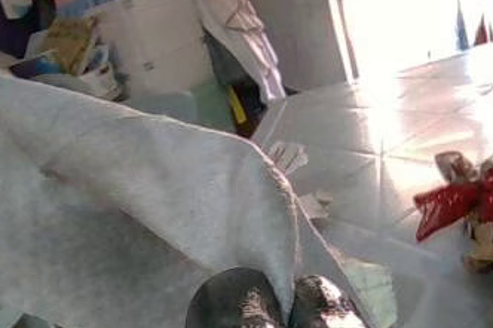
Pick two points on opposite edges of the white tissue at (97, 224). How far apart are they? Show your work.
Real span ≈ 4.5 cm
Endpoints: (58, 324), (141, 113)
Span in pixels = √((141 − 58)² + (324 − 113)²) = 227 px
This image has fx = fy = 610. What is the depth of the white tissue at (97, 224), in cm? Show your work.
Distance from the camera = focal length × real span / span in pixels = 610 × 4.5 / 227 = 12.1 cm
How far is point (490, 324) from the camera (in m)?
0.286
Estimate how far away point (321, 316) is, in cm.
8.0
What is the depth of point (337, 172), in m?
0.555
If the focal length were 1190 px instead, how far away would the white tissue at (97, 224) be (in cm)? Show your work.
Distance from the camera = focal length × real span / span in pixels = 1190 × 4.5 / 227 = 23.6 cm
